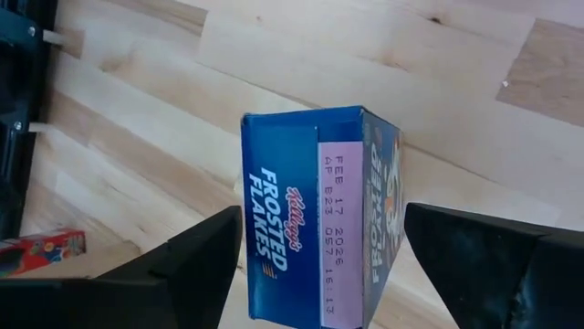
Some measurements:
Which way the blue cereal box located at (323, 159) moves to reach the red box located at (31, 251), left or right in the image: left.
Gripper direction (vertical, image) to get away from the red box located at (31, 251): up.
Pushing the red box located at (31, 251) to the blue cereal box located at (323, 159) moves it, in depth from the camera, closer
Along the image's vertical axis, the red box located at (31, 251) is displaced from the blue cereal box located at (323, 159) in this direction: down.
